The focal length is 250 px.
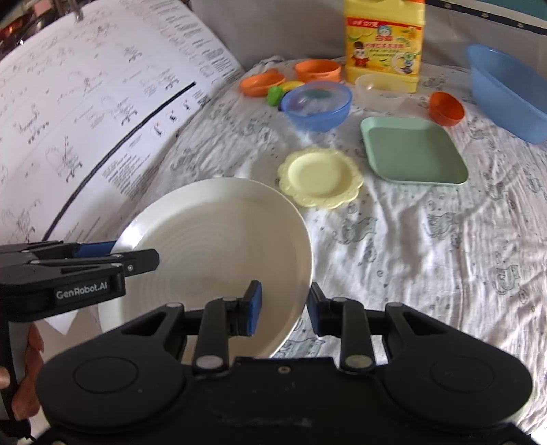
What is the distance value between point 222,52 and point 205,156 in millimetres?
458

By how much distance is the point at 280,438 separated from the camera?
35 mm

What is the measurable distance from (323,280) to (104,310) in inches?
7.41

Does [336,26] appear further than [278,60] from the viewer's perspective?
No

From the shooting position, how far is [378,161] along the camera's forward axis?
306 millimetres

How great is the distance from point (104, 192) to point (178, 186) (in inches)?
6.21

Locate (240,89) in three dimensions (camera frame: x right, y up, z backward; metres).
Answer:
(-0.092, 0.290, -0.481)

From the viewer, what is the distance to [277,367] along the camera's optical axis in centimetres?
5.6

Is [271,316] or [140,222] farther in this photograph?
[140,222]

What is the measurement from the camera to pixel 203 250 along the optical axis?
19.0 cm

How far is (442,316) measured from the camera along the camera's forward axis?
188 millimetres

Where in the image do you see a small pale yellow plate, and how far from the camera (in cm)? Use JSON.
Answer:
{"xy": [319, 176], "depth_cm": 29.7}

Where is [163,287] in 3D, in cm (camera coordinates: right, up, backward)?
(-9.3, -4.7, -17.7)

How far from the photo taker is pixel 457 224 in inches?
9.34

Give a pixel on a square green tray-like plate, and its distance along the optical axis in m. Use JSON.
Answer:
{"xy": [412, 154], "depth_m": 0.307}

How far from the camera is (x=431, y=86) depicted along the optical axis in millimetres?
404

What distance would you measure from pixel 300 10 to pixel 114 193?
1.935 feet

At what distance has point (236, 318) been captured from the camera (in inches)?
3.81

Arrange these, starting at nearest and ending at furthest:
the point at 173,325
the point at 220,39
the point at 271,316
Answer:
the point at 173,325 < the point at 271,316 < the point at 220,39
